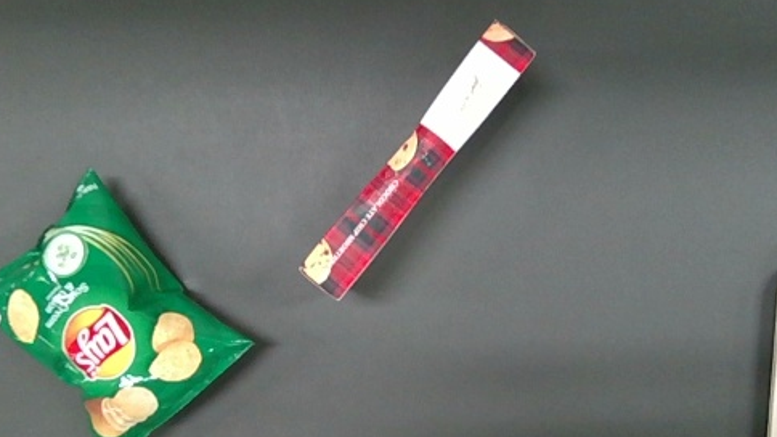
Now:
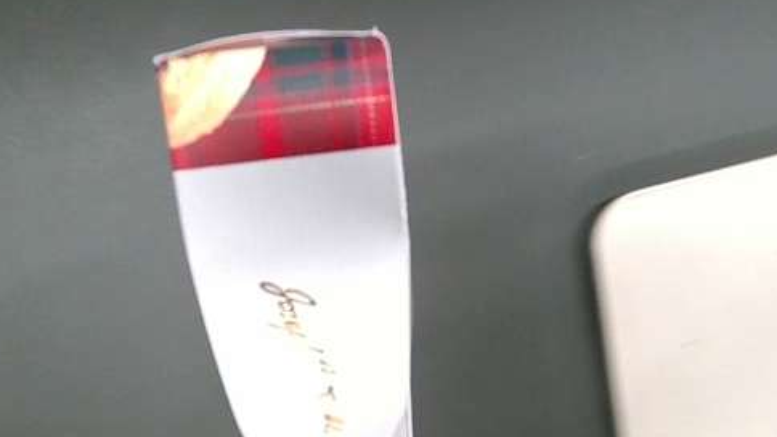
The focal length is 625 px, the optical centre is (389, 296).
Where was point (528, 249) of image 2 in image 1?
[724, 286]
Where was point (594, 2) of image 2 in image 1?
out of view
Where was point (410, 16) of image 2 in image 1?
[677, 98]
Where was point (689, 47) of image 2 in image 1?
out of view
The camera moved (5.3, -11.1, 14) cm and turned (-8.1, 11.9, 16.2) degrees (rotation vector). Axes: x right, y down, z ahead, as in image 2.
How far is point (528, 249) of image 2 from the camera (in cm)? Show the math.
Same point in image 1: (724, 286)
Lens distortion: small
Without the rotation = (724, 286) rotated by (8.1, -11.9, -16.2) degrees = (551, 132)
Shift in y = 132 - 249 = -117 px
Pixels from centre = 132 - 296 = -164 px
Depth = (focal length * move down - pixels from centre * move ahead) / shift = (625 * (-11.1) - (-164) * 14) / (-117) = (-6937.5 - (-2296)) / (-117) = -4641.5 / (-117) = 39.7 cm
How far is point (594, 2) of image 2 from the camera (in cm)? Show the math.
Same point in image 1: out of view, so can't triangulate
Estimated depth ≈ 36.5 cm
